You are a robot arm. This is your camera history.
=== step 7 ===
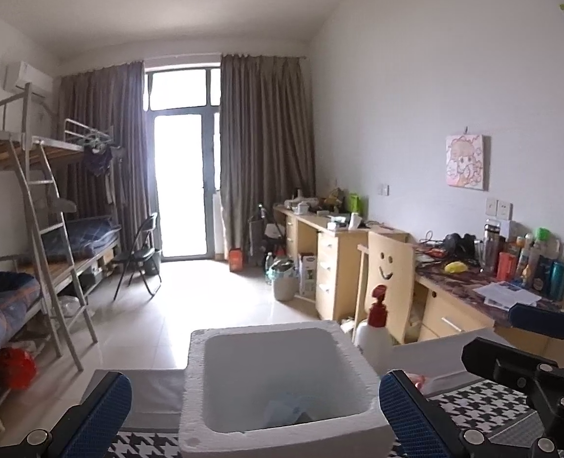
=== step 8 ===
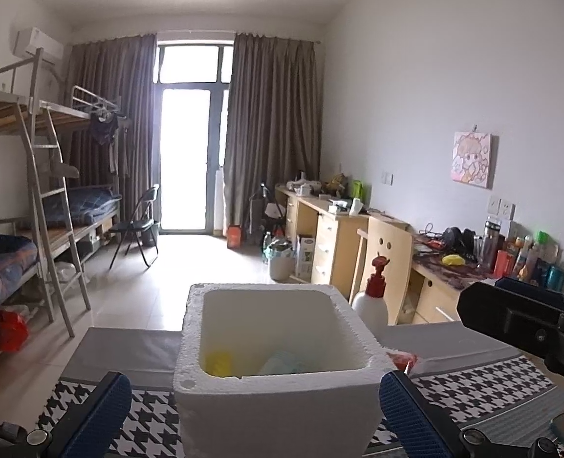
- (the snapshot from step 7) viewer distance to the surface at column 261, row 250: 336 cm.
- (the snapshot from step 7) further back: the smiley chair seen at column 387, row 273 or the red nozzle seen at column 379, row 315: The smiley chair.
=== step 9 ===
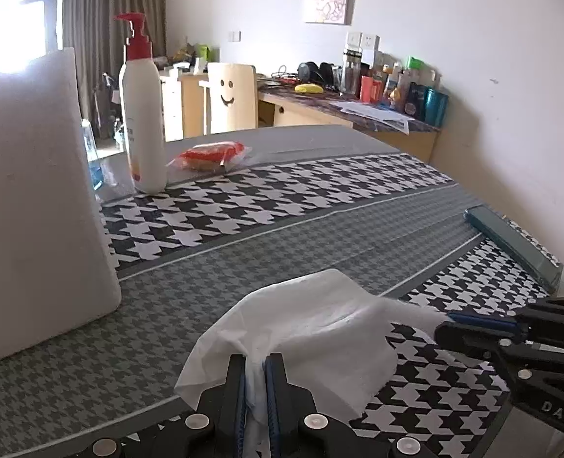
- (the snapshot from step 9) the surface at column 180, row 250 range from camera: 23 cm.
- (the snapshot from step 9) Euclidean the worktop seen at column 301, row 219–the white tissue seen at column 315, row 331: 17 cm.
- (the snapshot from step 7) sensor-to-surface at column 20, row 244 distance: 227 cm.
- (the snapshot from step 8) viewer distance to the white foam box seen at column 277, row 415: 18 cm.
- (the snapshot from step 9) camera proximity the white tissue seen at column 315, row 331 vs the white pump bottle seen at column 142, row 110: The white tissue.
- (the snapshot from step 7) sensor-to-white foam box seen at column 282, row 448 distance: 16 cm.
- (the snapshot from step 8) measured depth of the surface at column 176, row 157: 362 cm.
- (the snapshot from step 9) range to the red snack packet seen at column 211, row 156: 35 cm.
